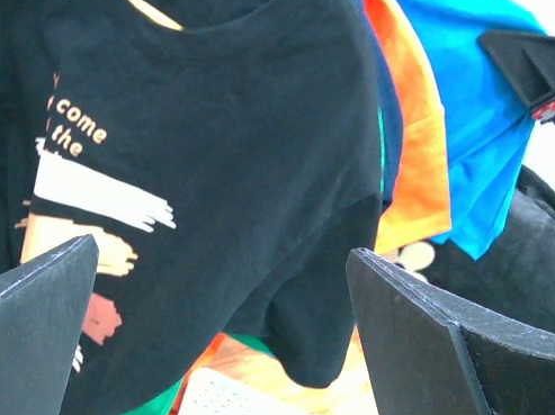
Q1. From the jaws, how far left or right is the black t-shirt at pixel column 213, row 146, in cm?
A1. Left by 0.8cm.

